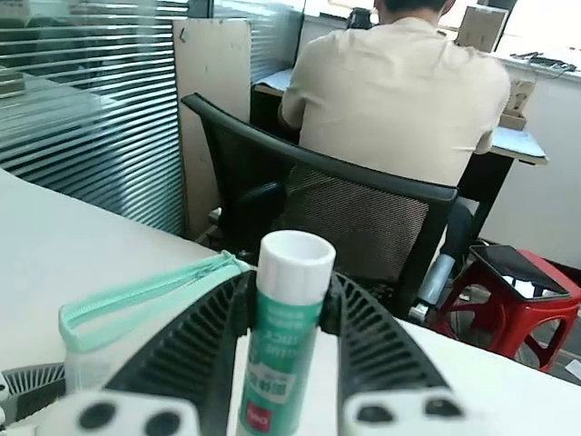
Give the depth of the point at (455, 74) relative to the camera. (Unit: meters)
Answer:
Around 0.807 m.
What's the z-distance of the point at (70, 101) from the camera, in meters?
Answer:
I'd estimate 0.911 m.
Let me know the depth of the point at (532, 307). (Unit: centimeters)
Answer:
Around 127.3 cm.
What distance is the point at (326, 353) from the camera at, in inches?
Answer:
The point at (326, 353) sits about 20.4 in away.
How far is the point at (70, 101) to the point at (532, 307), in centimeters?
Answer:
About 138.9 cm apart.
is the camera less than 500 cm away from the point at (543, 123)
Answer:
Yes.
